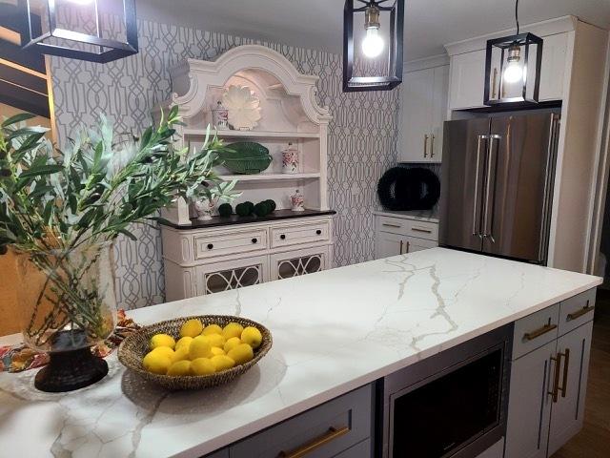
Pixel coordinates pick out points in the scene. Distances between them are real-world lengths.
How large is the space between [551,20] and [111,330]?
335 centimetres

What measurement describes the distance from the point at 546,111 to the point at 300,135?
78.1 inches

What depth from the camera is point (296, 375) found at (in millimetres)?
1105

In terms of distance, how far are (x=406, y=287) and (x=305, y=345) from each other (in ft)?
2.25

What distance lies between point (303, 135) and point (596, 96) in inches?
85.7

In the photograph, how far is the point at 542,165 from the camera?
3160mm

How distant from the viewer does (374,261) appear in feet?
7.42

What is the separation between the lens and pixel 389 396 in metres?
1.22

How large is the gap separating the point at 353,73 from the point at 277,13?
76.4 inches

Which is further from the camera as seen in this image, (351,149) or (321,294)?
(351,149)

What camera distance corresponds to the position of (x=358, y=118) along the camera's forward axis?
442cm

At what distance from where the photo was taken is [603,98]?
3.35m

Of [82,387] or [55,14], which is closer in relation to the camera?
[55,14]

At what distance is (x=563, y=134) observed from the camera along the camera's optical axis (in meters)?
3.09

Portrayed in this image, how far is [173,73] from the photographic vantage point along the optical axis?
3221 mm

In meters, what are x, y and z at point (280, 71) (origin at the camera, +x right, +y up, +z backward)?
(-0.18, 1.17, -3.35)

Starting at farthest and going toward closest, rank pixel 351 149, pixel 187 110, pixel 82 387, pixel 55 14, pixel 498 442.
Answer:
pixel 351 149
pixel 187 110
pixel 498 442
pixel 82 387
pixel 55 14

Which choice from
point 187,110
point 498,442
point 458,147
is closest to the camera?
point 498,442

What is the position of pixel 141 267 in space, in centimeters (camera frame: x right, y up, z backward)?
(-121, -29, -333)

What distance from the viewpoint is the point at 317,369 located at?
1.13 m

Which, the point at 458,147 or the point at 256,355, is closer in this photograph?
the point at 256,355

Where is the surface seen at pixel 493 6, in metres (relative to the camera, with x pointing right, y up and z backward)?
(1.18, 1.39, -2.82)

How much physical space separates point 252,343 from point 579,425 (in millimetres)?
1825
